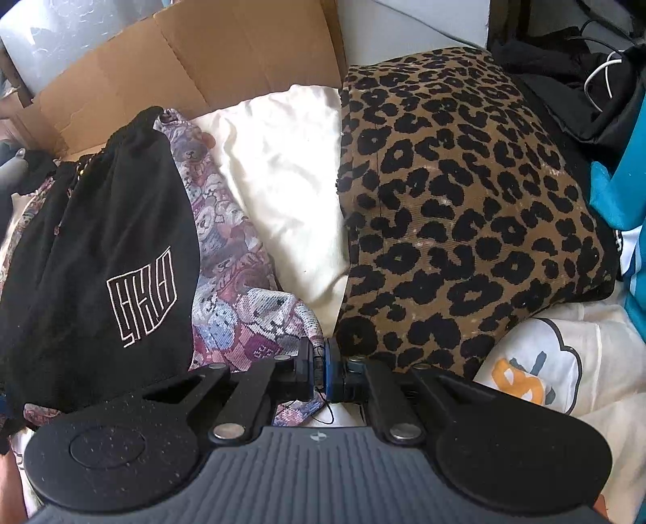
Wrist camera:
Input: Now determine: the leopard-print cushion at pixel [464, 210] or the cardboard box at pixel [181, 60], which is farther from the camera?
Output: cardboard box
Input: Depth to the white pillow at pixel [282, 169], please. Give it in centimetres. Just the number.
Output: 30.4
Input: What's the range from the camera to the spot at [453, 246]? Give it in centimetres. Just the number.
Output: 18.2
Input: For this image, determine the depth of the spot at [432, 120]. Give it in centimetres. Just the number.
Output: 19.4
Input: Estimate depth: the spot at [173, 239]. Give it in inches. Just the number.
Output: 10.9
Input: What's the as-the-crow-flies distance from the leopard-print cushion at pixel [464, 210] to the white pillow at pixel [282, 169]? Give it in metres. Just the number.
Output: 0.197
